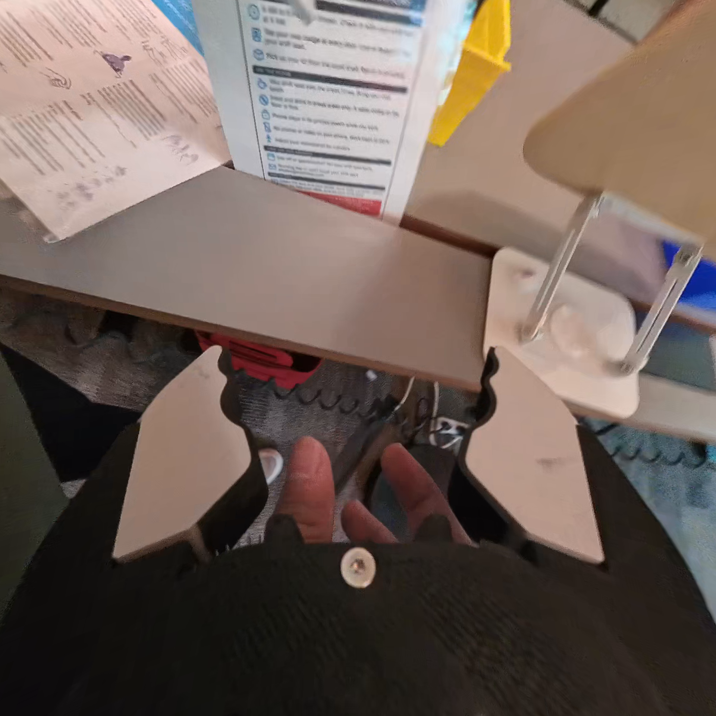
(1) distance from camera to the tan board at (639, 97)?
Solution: 19.1 centimetres
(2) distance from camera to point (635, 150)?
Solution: 23.4 centimetres
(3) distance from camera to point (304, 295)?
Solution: 28.6 centimetres
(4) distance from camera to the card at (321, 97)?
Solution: 23.3 centimetres
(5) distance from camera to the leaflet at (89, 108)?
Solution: 26.4 centimetres
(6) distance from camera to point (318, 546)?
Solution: 5.3 centimetres
